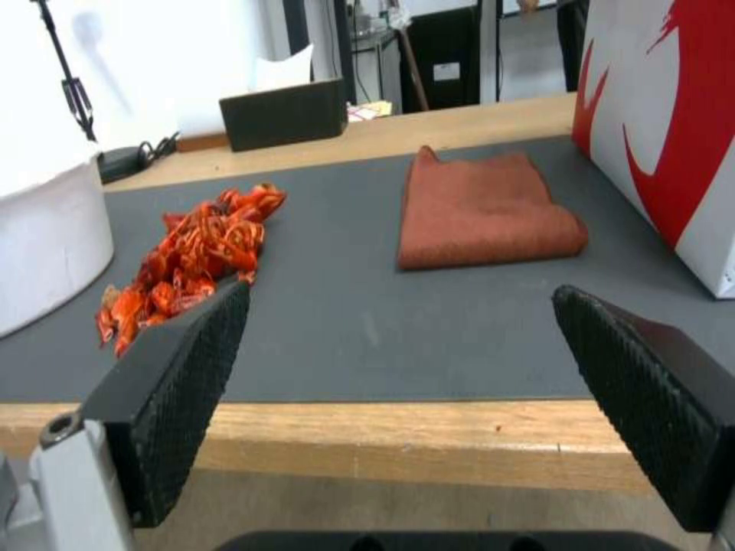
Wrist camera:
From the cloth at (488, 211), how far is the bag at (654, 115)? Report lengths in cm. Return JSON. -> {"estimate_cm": 13.3}
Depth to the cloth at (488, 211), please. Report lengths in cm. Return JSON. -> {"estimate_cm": 33.5}
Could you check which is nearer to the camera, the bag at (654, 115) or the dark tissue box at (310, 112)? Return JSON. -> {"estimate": "bag"}
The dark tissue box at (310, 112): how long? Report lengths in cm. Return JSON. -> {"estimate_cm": 24.2}
